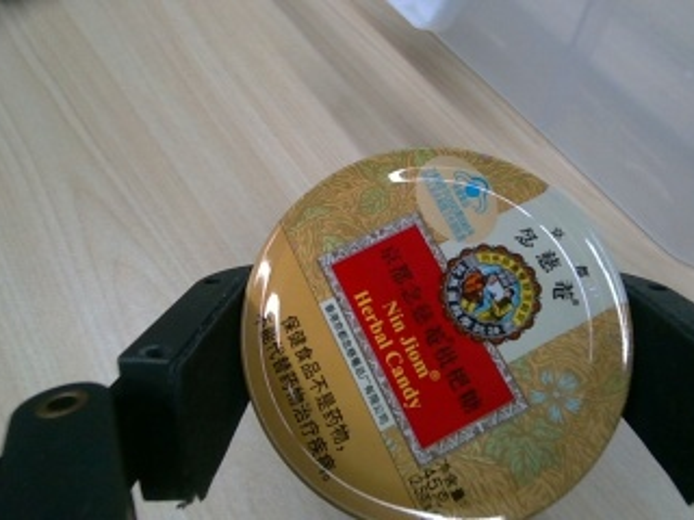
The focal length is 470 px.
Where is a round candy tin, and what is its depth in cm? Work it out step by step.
Pixel: (439, 341)
Opposite edges: (243, 333), (627, 333)
Size in the image = 627 − 243 = 384 px
Physical size ≈ 5.9 cm
Depth = focal length × physical size / size in the image = 470 × 5.9 / 384 = 7.2 cm
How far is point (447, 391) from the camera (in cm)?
7.0
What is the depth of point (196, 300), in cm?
7.9
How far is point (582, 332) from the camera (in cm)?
7.2
